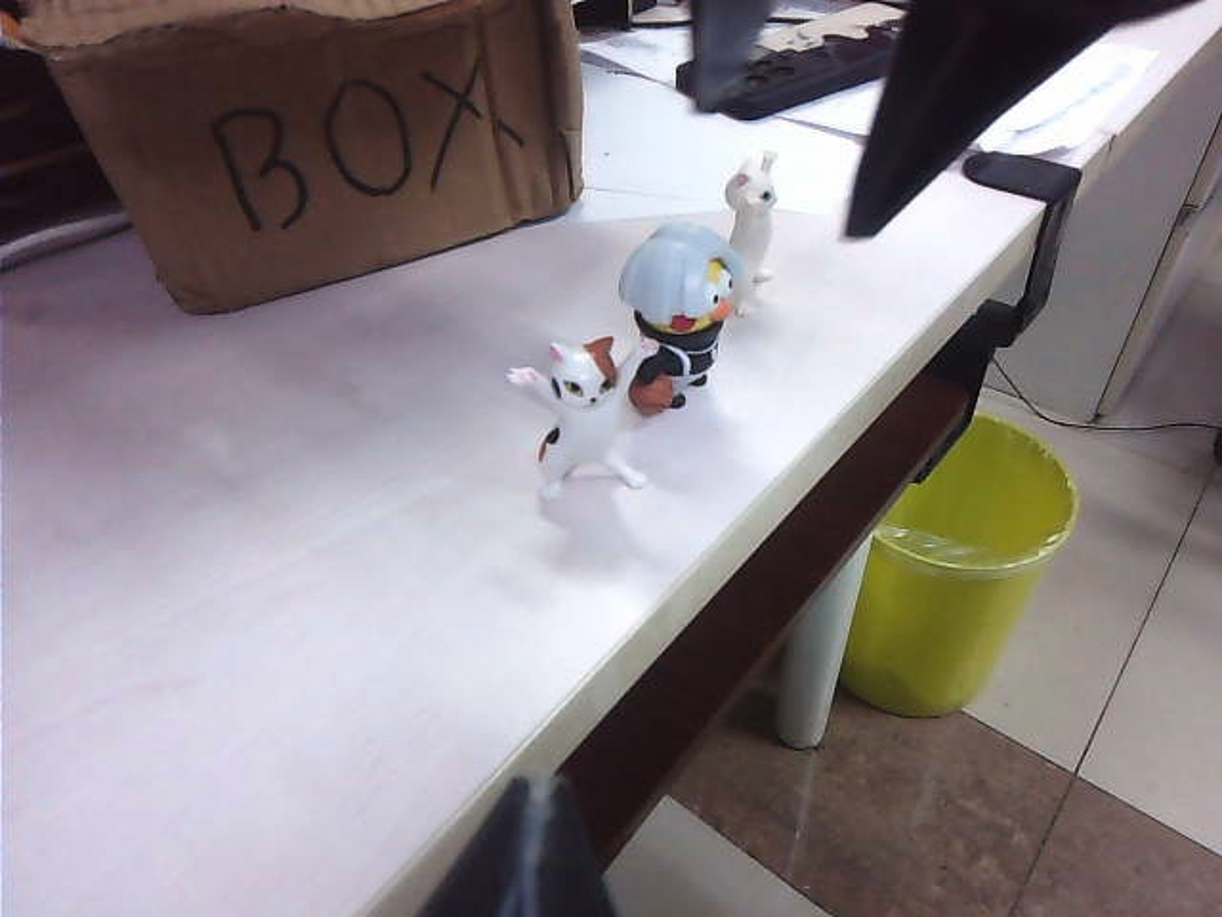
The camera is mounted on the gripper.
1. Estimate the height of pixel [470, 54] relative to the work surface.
8.1 centimetres
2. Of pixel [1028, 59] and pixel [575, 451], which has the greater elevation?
pixel [1028, 59]
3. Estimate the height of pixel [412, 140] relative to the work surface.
5.2 centimetres
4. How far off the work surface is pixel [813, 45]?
1.6 centimetres
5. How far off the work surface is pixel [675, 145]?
0.0 centimetres
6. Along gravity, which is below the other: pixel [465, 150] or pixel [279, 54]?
pixel [465, 150]
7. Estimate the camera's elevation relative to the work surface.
19.3 centimetres
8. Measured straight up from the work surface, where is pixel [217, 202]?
4.7 centimetres
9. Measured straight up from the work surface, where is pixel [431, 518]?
0.0 centimetres
